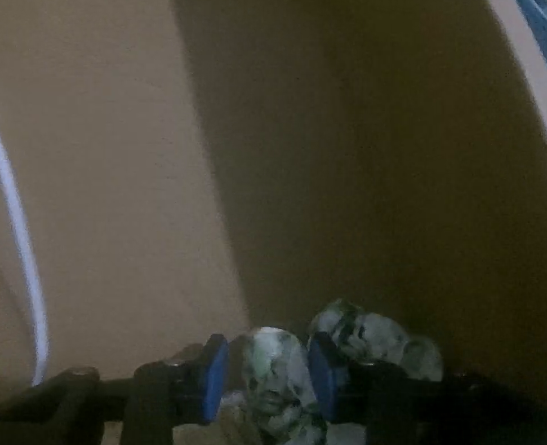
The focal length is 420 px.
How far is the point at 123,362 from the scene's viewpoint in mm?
147

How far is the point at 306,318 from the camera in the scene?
0.150 meters

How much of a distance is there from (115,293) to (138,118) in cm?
7.0

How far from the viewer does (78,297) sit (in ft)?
0.492

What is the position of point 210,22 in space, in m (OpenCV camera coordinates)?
(-0.027, -0.086, 0.167)

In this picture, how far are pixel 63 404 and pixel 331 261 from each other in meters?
0.104

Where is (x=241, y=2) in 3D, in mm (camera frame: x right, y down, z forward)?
(-14, -97, 168)

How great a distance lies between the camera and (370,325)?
0.132 m

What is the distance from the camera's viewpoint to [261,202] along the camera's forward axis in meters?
0.156

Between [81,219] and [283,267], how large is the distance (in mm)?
81

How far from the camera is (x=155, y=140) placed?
159 millimetres

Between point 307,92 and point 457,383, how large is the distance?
12.0 centimetres

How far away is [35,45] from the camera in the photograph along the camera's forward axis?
0.543 ft

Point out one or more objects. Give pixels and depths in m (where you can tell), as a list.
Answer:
- white cable (5, 176)
- cardboard box (84, 176): 0.157 m
- gold foil packet (208, 433)

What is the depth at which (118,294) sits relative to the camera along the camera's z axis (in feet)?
0.494
